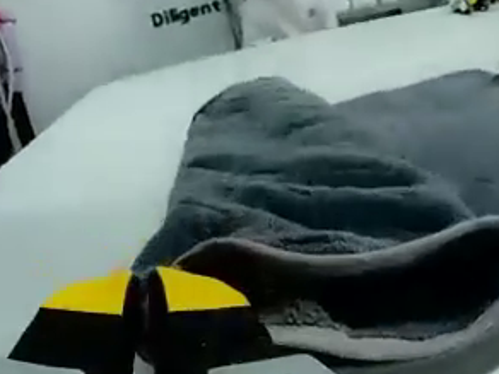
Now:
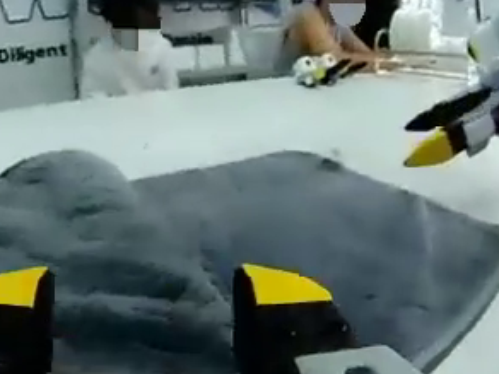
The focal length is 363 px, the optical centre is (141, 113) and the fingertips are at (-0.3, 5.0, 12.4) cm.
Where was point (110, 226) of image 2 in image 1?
[329, 133]
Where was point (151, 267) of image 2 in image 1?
[381, 160]
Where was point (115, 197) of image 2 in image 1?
[323, 112]
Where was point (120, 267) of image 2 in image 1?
[352, 163]
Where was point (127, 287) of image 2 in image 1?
[362, 179]
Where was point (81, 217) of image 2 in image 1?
[296, 131]
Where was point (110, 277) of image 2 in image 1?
[344, 173]
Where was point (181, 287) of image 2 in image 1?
[412, 175]
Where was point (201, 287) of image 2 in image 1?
[426, 177]
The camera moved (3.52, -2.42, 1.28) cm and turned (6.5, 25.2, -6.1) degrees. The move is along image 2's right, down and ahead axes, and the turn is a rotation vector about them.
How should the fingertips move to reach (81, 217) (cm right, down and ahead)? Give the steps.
Same point in image 1: (296, 131)
Lens distortion: too large to triangulate
Depth by eye ≈ 25.9 cm
Right of the camera ≈ -4.5 cm
Down from the camera ≈ 7.7 cm
From the fingertips = (right, down, depth) - fingertips = (-4.5, 7.7, 25.9) - (-0.3, 5.0, 12.4) = (-4.2, 2.7, 13.5) cm
Would the fingertips close on that exact spot? no
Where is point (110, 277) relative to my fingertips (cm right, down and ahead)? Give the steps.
Same point in image 1: (344, 173)
Lens distortion: too large to triangulate
Depth by eye ≈ 18.9 cm
Right of the camera ≈ -1.7 cm
Down from the camera ≈ 9.2 cm
From the fingertips = (right, down, depth) - fingertips = (-1.7, 9.2, 18.9) - (-0.3, 5.0, 12.4) = (-1.4, 4.2, 6.5) cm
Would the fingertips close on that exact spot? no
